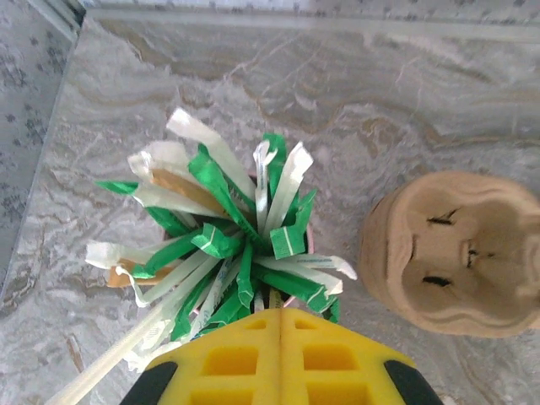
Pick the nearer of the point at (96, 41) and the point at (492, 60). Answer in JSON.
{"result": "point at (492, 60)"}
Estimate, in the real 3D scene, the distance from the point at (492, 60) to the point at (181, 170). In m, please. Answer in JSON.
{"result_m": 0.391}
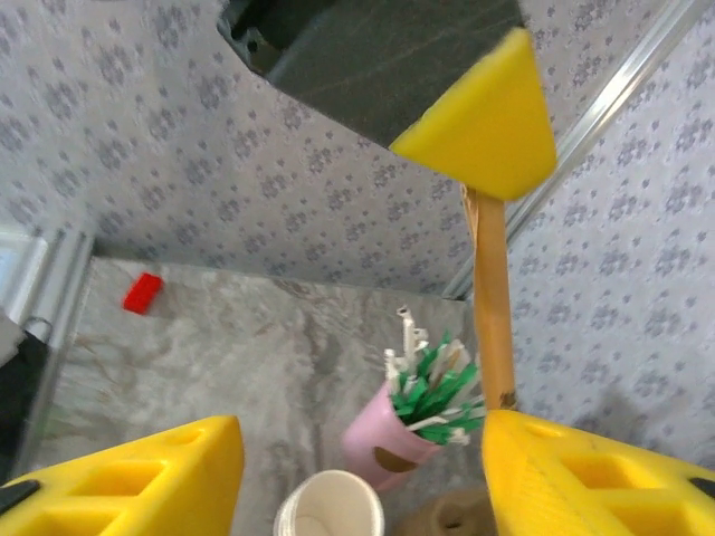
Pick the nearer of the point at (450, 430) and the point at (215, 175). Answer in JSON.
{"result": "point at (450, 430)"}
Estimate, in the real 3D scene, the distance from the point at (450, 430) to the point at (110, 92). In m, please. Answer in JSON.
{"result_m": 0.578}
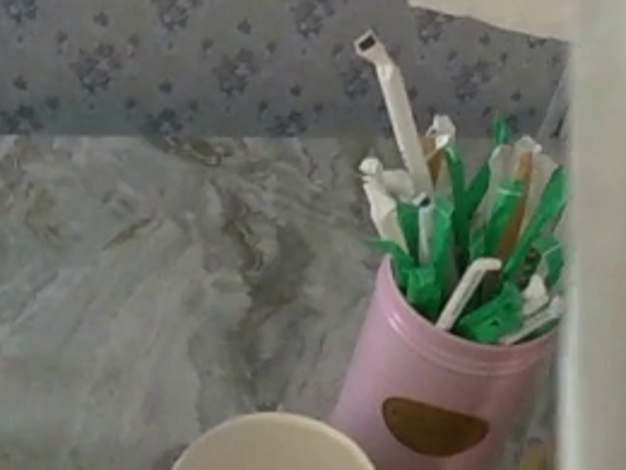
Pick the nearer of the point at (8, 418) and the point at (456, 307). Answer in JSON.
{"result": "point at (456, 307)"}
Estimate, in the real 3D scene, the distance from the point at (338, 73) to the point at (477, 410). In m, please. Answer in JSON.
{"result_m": 0.435}
